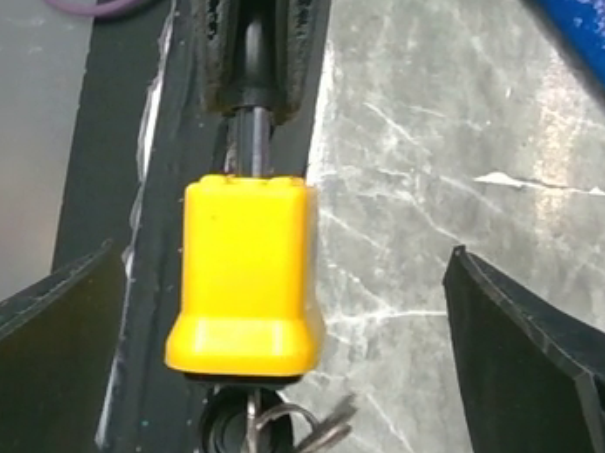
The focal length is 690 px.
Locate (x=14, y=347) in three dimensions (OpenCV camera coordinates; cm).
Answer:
(-4.1, 1.7, 9.8)

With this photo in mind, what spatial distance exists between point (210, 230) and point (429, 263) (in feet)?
0.985

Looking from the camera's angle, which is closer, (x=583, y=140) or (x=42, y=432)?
(x=42, y=432)

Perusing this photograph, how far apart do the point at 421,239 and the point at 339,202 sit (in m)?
0.054

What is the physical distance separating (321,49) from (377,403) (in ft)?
0.717

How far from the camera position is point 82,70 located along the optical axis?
17.82 inches

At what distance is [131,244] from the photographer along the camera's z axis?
1.427ft

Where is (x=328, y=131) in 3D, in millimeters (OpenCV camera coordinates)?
(16, -59, 424)

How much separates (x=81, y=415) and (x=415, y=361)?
0.299 m

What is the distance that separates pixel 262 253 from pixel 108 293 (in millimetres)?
40

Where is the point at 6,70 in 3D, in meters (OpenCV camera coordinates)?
(-0.203, -0.107, 0.463)

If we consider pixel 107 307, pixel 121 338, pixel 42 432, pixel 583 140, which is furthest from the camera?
pixel 121 338

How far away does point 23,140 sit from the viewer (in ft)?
1.497

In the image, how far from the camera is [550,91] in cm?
40.2

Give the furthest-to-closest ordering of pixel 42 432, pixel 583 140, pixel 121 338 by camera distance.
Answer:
1. pixel 121 338
2. pixel 583 140
3. pixel 42 432

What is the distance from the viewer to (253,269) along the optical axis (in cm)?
12.1

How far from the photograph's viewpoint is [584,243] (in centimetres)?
39.1

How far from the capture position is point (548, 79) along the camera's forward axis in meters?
0.403

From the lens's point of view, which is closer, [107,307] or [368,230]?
[107,307]

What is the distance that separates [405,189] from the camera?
1.352 feet

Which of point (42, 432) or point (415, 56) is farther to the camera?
point (415, 56)

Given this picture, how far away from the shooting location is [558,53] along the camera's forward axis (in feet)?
1.320

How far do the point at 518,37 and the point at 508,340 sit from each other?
1.132ft
